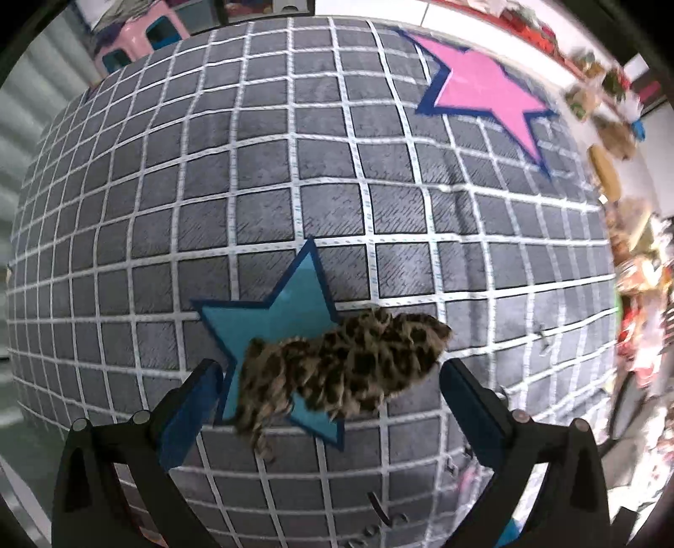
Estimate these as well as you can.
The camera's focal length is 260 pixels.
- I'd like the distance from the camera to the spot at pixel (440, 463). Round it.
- 15 centimeters
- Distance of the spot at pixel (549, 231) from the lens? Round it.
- 16 centimeters
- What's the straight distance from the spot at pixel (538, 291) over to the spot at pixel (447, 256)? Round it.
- 9 centimeters
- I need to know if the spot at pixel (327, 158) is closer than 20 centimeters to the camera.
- Yes
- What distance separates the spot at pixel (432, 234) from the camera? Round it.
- 16 centimeters
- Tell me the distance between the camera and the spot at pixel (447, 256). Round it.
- 16 centimeters
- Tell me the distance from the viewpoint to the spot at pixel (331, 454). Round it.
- 14 centimeters
